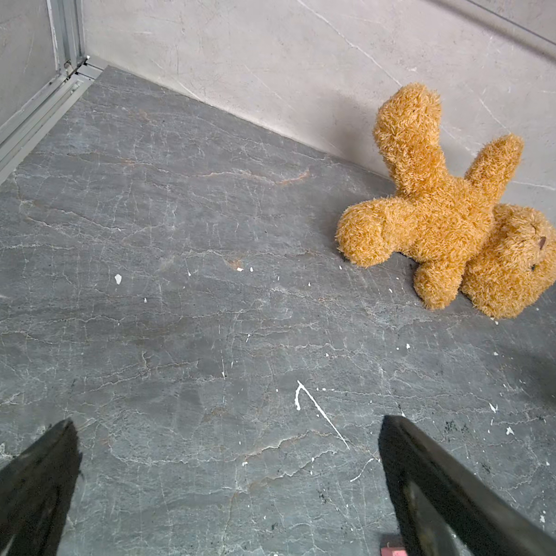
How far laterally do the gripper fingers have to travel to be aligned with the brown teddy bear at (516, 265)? My estimate is 13.2 in right.
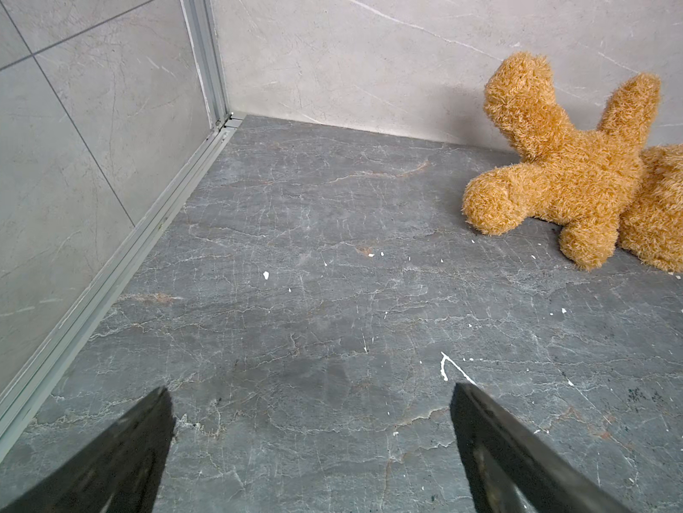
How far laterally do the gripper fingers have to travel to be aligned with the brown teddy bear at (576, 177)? My estimate is 12.3 in right.
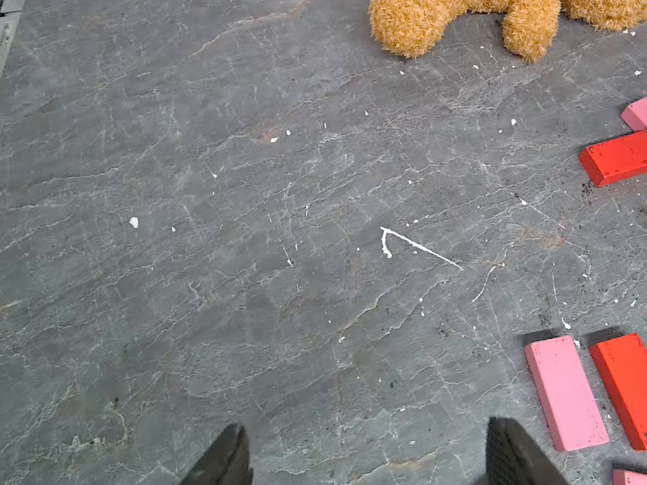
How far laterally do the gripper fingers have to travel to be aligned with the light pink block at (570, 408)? My estimate is 4.7 in right.
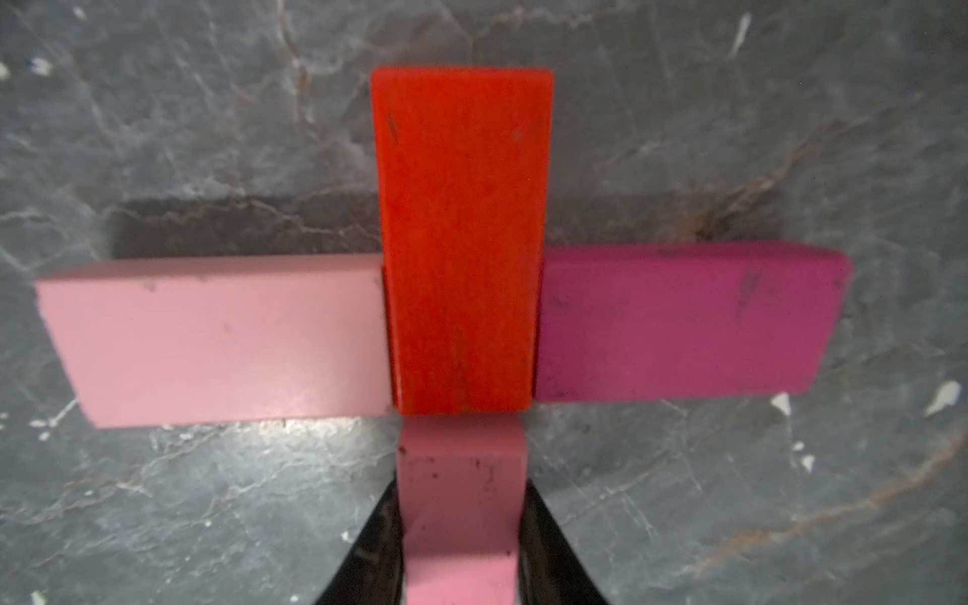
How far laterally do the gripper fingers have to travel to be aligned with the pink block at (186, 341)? My estimate is 2.0 in left.
